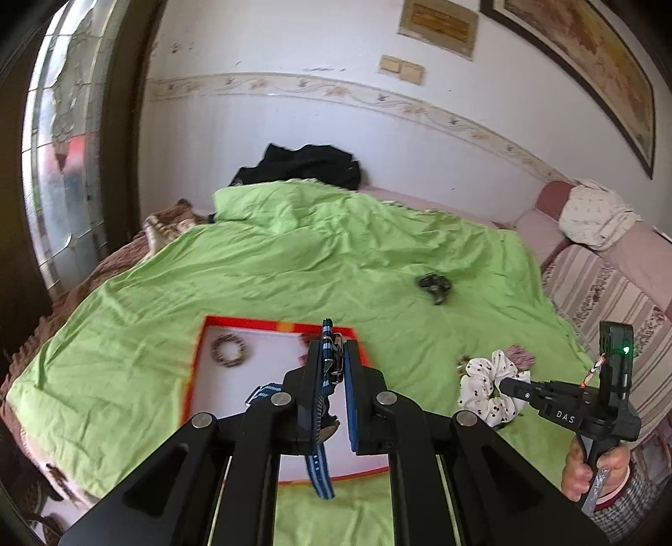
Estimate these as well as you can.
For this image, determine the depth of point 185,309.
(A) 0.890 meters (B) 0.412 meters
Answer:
(B)
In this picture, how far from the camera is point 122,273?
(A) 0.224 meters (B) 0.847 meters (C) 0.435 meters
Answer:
(C)
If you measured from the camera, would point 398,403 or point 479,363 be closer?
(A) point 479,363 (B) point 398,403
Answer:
(B)
